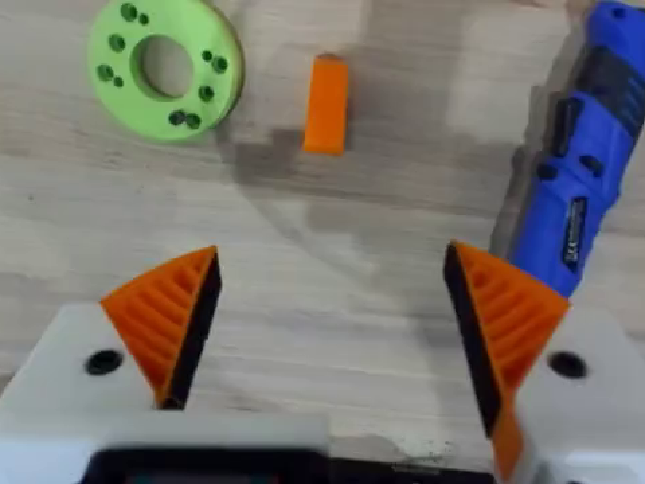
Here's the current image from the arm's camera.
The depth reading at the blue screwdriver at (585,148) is 0.296 m.
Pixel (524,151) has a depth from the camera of 0.334 m.
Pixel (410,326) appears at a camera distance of 0.391 m.
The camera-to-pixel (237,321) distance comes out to 0.390 m.
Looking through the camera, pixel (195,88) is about 0.298 m away.
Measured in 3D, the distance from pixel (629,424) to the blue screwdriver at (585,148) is 0.234 m.
